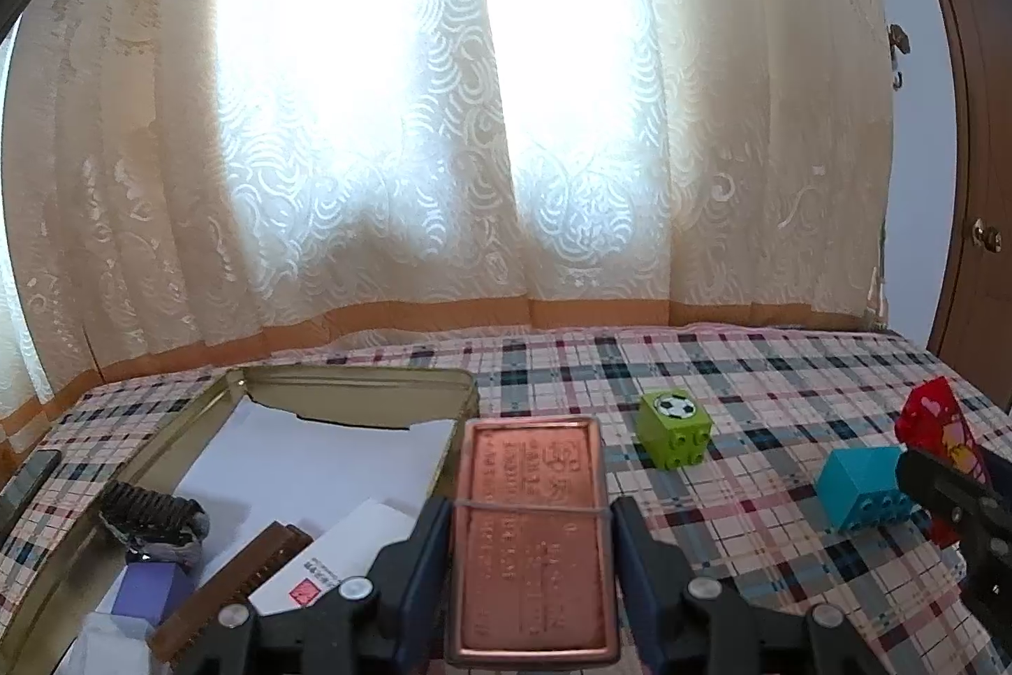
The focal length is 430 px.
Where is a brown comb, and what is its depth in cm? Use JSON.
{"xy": [229, 593], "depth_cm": 13.1}
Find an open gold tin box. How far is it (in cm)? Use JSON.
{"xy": [376, 380], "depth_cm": 26.1}
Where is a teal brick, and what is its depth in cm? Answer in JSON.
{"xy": [862, 488], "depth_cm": 17.2}
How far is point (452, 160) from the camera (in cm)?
31.3
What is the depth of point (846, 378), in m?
0.334
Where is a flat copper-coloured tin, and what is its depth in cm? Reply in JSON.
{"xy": [531, 541], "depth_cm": 10.4}
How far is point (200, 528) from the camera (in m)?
0.155
